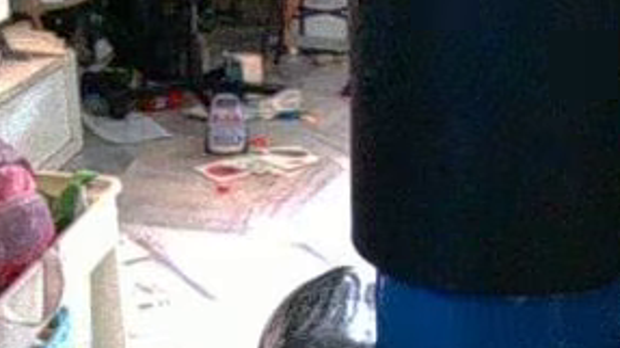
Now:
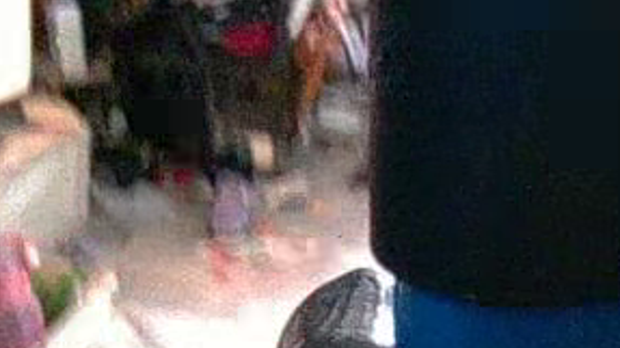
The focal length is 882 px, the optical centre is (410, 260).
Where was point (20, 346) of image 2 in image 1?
[32, 249]
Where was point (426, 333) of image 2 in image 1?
on the gripper
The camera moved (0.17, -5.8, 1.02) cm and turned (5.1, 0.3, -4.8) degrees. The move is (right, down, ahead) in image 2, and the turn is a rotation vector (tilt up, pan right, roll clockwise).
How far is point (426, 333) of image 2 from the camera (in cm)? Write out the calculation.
Match in image 1: it moves with the camera, so can't triangulate
Depth by eye ≈ 6.4 cm
